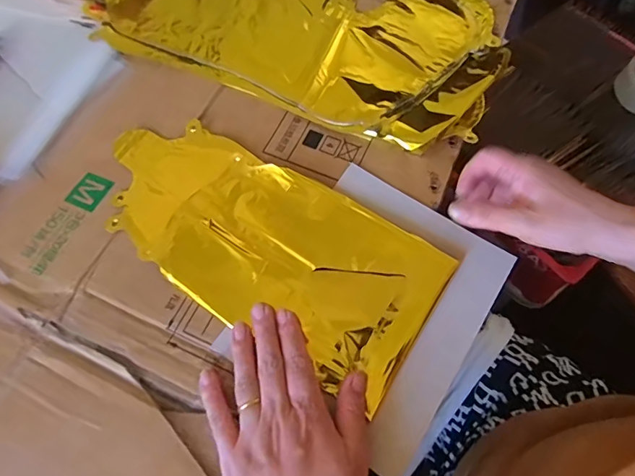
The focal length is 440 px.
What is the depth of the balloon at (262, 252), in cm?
37.1
